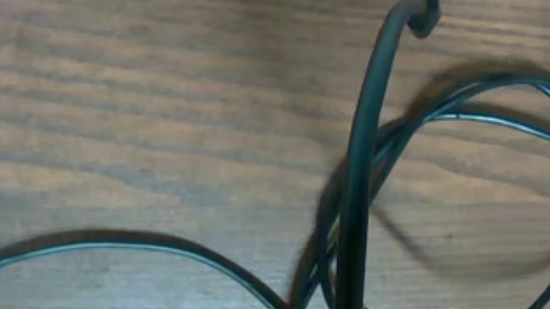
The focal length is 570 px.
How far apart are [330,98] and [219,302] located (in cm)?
10.8

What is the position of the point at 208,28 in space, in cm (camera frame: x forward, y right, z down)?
(26.8, -2.9, -5.7)

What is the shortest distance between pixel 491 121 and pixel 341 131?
0.251 ft

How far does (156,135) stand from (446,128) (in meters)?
0.137

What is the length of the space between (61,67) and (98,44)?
0.061 ft

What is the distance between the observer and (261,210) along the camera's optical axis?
0.869ft

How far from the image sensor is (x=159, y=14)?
266 mm

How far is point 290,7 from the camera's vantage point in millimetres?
271

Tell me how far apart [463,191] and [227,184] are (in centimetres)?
11.5

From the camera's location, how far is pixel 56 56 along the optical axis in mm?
262

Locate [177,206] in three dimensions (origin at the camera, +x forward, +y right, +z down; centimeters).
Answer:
(26.3, -4.3, 2.4)

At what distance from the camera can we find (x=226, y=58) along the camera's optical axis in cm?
26.7

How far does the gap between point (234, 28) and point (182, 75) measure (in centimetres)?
3.2

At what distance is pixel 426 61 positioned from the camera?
0.274m

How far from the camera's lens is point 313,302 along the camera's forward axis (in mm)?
264

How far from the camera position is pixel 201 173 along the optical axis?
26.4 cm

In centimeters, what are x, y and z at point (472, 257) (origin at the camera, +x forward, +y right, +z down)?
(27.1, 9.8, 5.1)

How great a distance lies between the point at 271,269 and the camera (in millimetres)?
264
